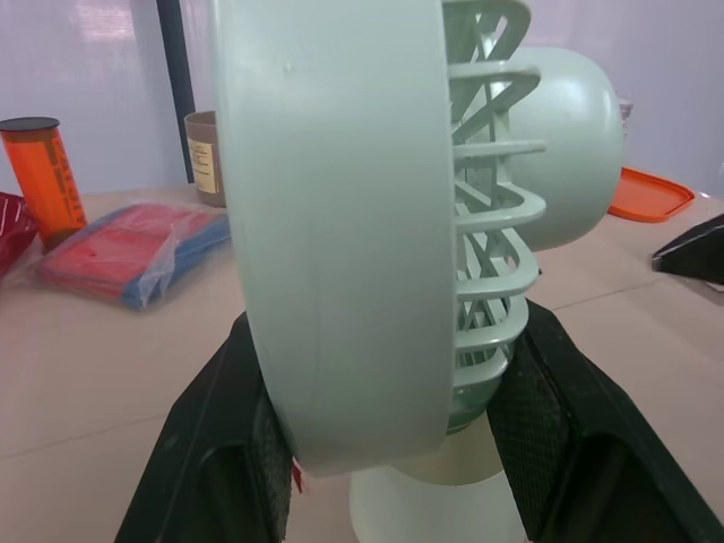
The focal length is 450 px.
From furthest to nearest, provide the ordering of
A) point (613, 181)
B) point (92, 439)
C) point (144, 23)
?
point (144, 23) → point (92, 439) → point (613, 181)

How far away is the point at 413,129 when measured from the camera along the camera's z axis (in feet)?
0.18

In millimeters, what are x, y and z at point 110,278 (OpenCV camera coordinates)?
(-201, 7, 353)

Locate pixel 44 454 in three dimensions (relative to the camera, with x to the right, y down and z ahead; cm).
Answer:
(-17.4, 10.1, 24.1)

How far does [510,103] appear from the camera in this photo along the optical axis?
0.231 feet

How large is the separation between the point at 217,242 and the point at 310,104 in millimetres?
394

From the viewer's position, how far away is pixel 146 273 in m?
0.35

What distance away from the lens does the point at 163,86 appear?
0.64m

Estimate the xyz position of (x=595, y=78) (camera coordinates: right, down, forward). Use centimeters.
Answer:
(5.1, -4.2, 9.6)

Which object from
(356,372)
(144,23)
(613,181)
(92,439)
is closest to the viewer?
(356,372)

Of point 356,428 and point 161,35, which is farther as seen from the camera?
point 161,35

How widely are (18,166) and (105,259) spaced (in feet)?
0.39

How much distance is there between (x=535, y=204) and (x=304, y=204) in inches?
1.41

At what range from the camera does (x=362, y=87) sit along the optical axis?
0.06 metres

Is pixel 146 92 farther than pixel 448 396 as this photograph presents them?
Yes

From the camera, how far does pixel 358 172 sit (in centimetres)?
5.5

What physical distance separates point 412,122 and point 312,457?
5.2cm

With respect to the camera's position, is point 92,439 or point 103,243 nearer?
point 92,439

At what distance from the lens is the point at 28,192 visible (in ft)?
1.30

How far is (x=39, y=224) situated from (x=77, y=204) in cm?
3.7

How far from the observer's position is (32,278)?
1.264 ft

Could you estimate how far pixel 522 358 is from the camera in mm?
69
